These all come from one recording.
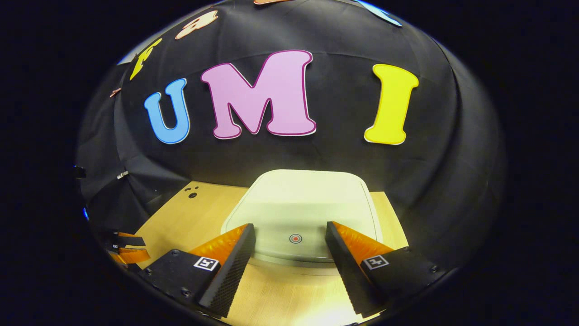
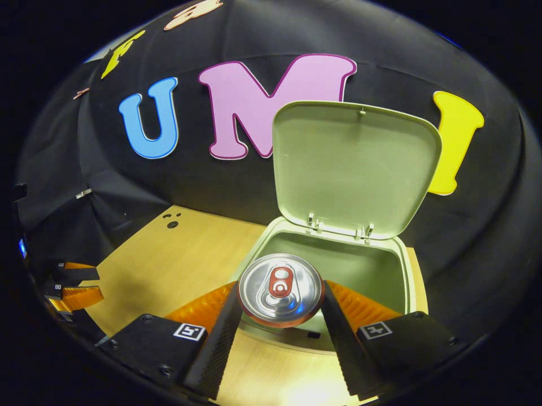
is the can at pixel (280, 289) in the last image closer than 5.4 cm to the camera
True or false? False.
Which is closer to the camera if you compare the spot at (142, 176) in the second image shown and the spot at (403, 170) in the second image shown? The nearer one is the spot at (403, 170) in the second image shown.
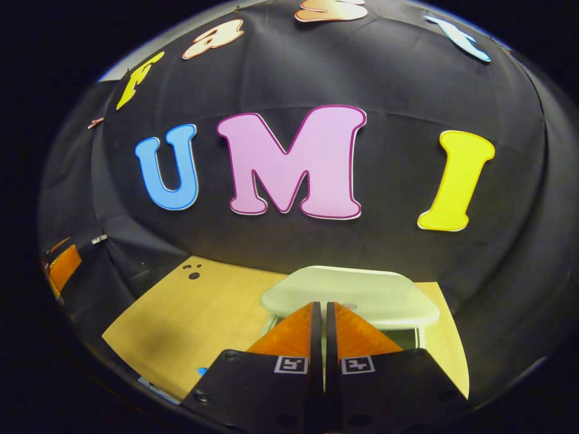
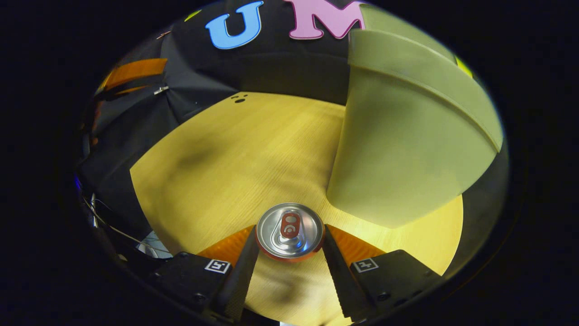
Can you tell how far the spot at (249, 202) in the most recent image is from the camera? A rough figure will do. I'd say 26 cm.
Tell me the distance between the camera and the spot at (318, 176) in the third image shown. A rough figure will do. 42 cm from the camera.
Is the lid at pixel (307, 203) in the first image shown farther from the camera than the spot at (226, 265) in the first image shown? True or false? True.
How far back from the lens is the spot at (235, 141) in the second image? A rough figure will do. Maybe 41 cm.
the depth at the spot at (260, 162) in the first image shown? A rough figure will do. 53 cm.
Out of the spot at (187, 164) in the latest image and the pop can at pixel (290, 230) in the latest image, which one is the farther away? Probably the spot at (187, 164) in the latest image.
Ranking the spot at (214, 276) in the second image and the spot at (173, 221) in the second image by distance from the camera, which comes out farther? Farther: the spot at (173, 221) in the second image
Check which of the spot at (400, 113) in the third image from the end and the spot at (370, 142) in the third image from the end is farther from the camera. The farther one is the spot at (370, 142) in the third image from the end.
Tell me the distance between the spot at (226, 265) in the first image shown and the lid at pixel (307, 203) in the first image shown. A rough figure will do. The distance is about 15 cm.
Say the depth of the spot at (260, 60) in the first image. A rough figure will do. Roughly 29 cm from the viewpoint.
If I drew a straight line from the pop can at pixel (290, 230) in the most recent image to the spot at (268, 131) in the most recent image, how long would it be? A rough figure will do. ~35 cm
